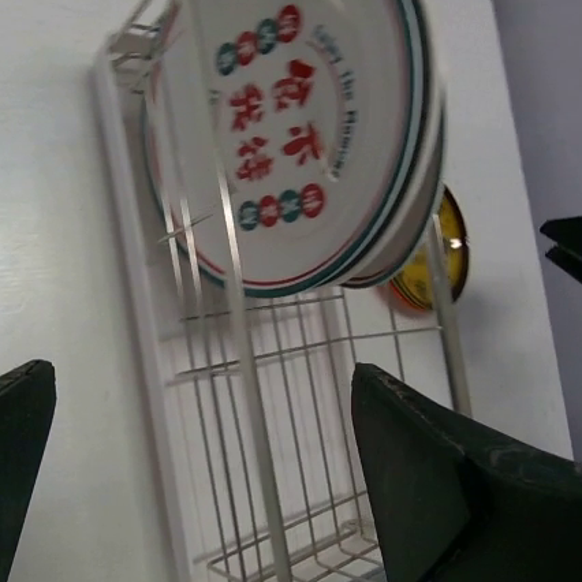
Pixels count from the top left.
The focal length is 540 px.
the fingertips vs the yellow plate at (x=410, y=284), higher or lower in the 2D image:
lower
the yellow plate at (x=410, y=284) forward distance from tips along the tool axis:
28.8 cm
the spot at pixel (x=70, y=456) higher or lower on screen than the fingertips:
lower
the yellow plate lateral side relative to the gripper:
right
